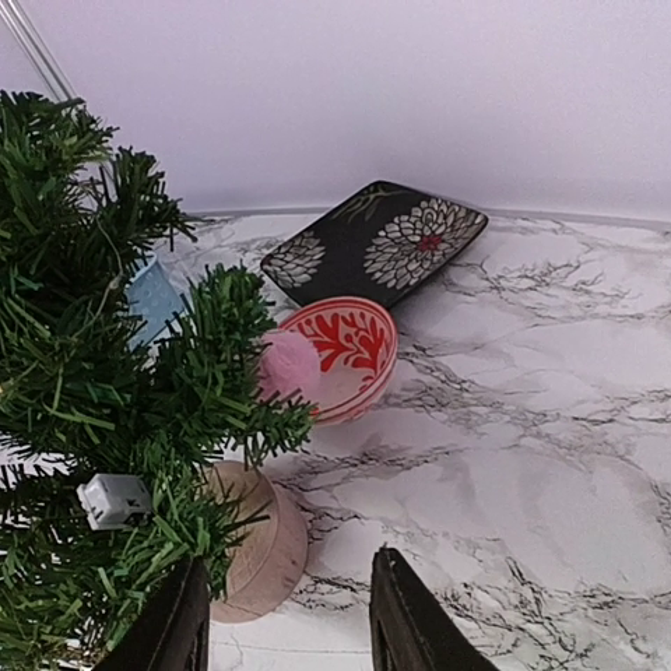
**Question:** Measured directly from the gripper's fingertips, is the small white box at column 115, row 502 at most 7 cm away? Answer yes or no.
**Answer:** No.

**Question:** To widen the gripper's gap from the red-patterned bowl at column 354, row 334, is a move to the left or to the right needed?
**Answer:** Left.

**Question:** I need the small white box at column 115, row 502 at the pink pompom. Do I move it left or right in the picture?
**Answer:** Right.

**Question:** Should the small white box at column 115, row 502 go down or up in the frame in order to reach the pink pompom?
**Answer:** Up.

